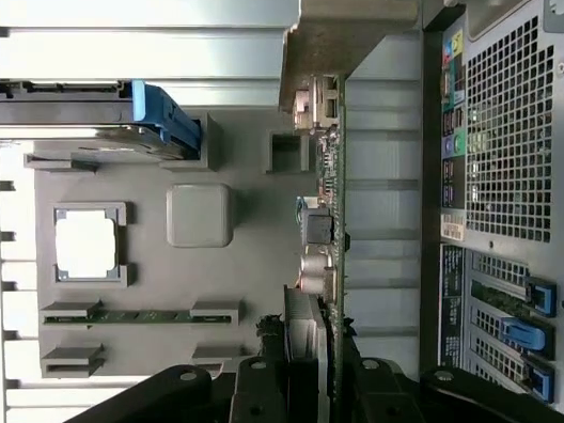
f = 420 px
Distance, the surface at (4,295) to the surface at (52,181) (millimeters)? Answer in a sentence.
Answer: distance from the surface at (4,295) to the surface at (52,181) is roughly 102 mm
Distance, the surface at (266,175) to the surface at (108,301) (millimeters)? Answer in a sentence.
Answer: distance from the surface at (266,175) to the surface at (108,301) is roughly 157 mm
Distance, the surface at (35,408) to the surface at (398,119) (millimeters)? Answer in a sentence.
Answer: distance from the surface at (35,408) to the surface at (398,119) is roughly 374 mm
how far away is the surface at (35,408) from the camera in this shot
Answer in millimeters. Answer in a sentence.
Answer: The distance between the lens and the surface at (35,408) is 339 mm.
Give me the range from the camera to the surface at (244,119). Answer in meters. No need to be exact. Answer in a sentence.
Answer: From where the picture was taken, the surface at (244,119) is about 0.33 m away.
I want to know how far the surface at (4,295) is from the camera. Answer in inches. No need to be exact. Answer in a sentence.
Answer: The surface at (4,295) has a depth from the camera of 13 in.
